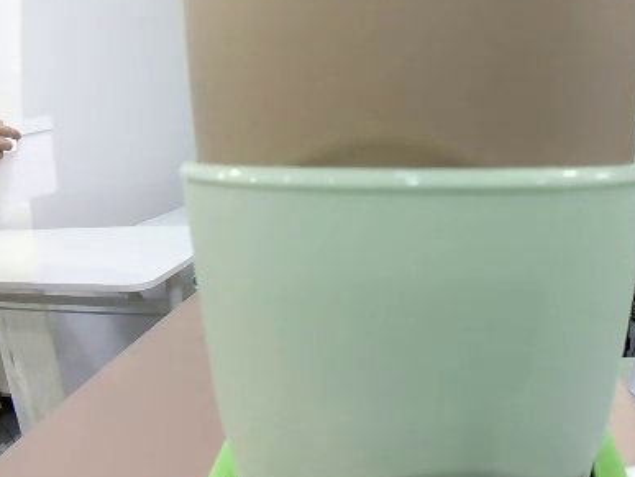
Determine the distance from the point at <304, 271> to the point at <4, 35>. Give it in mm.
Straight line: 2075 millimetres.
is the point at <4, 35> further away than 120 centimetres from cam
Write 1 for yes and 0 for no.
1
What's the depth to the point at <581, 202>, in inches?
It's roughly 2.6 inches from the lens.
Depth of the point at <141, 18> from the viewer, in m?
2.653 metres, roughly.
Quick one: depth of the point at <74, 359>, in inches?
Its depth is about 81.2 inches.
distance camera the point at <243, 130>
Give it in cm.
Its depth is about 7.6 centimetres.
